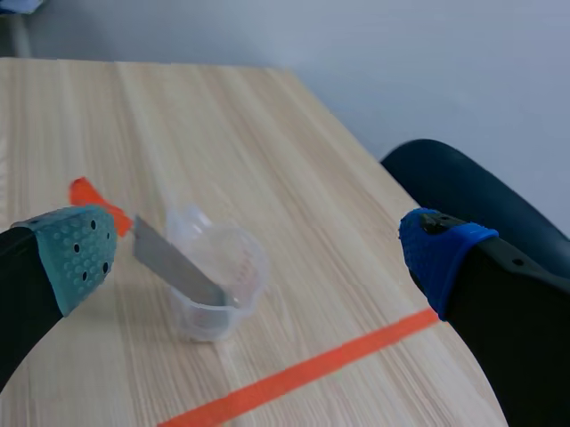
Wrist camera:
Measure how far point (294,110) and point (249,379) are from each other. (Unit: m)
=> 0.527 m
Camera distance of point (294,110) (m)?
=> 0.704 m
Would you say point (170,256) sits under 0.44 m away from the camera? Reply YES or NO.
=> YES
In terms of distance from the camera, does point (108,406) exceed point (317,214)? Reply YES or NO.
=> NO
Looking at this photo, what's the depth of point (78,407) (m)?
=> 0.273 m
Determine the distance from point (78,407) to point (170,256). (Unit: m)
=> 0.138 m
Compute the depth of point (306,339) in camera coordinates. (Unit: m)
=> 0.363 m
